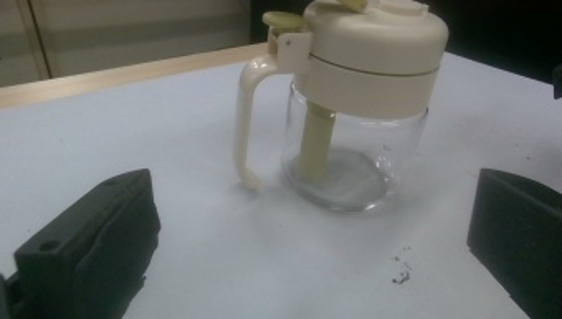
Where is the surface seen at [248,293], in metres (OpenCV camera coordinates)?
(-0.016, 0.066, 0.175)

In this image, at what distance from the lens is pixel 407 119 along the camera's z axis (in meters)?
0.20

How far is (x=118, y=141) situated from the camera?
0.888 ft

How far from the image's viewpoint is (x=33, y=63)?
4.065 ft

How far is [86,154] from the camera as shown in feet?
0.83

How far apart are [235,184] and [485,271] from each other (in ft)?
0.52

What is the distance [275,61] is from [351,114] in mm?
48

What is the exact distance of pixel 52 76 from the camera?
1295 mm

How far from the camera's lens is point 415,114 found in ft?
0.64

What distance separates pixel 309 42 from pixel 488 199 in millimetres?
124

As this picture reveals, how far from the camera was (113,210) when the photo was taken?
7.1 cm

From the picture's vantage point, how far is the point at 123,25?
4.506 feet

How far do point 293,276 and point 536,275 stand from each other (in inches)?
5.06

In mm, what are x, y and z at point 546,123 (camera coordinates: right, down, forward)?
(276, -38, 374)

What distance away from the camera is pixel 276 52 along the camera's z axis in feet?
0.60

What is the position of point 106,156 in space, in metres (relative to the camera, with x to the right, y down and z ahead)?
(-0.124, -0.002, 0.254)

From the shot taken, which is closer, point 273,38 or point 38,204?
point 273,38

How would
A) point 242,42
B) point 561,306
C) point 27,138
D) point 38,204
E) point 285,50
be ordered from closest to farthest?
1. point 561,306
2. point 285,50
3. point 38,204
4. point 27,138
5. point 242,42

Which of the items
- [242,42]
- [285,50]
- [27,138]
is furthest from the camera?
[242,42]

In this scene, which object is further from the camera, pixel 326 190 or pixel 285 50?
pixel 326 190

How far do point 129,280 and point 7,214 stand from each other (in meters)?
0.18

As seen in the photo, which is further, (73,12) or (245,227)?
(73,12)

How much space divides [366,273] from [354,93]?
0.314 ft
